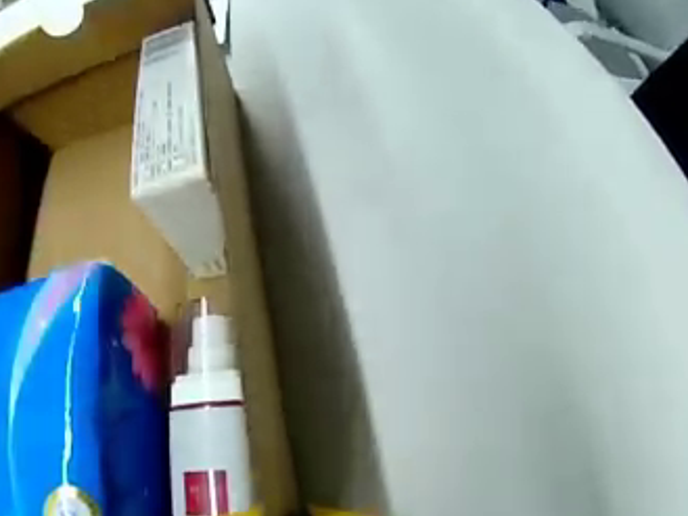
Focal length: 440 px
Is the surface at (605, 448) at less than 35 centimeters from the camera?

yes

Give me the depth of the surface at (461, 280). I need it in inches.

Around 7.5 inches.

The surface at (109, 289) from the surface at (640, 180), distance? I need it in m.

roughly 0.283 meters

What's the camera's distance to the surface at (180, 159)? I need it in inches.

About 5.6 inches from the camera.

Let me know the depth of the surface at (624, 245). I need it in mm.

About 198 millimeters.

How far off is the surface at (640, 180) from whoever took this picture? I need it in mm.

The depth is 222 millimeters.

